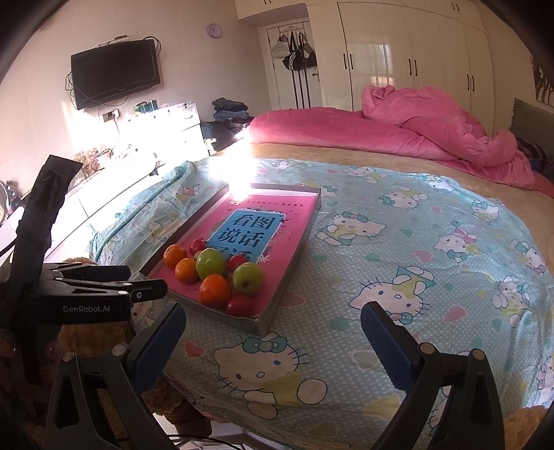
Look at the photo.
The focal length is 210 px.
Point (358, 89) sits 76 inches from the camera.
The camera is separated from point (128, 178) by 42 inches.
Between point (315, 72) and point (355, 114), the one more in the foreground is point (355, 114).
The distance from the camera to point (190, 72) comes out to 60 inches.
Looking through the camera, point (288, 111) is about 36 inches away.
From the viewpoint of this photo, point (134, 191) is 42 inches away.
The segment joining point (288, 111) and point (128, 178) has a length of 41 inches.
